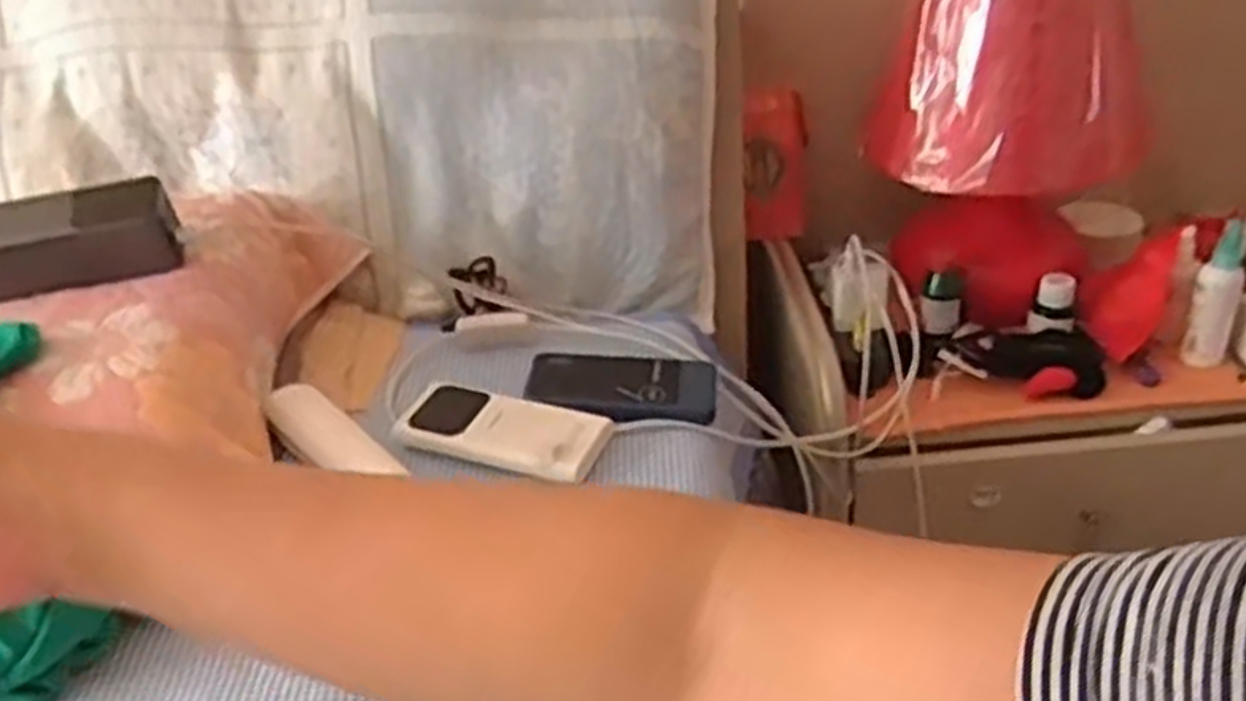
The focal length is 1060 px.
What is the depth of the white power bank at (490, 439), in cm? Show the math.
Edges: (404, 413), (600, 454)
Physical span ≈ 14.6 cm
Span in pixels = √((600 − 404)² + (454 − 413)²) = 200 px
Distance = focal length × physical span ÷ span in pixels = 1060 × 14.6 ÷ 200 = 77.4 cm
